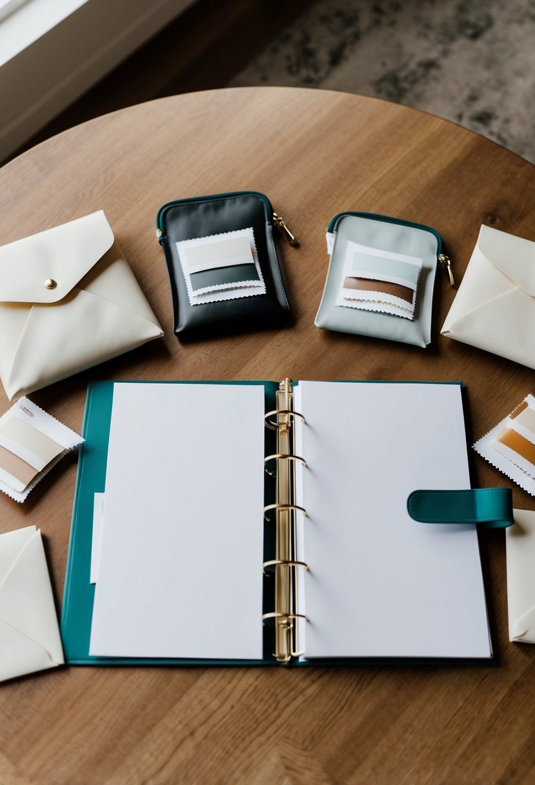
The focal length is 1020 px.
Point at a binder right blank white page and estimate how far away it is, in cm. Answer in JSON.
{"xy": [375, 525], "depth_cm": 75.9}
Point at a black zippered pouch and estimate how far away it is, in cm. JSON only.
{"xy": [224, 265], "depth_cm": 81.1}
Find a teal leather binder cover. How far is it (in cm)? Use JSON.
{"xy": [83, 554], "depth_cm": 75.8}
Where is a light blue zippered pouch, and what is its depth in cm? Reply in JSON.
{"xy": [381, 278], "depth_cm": 80.9}
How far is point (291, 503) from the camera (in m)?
0.769
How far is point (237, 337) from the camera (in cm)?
82.1
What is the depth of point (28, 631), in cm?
73.0
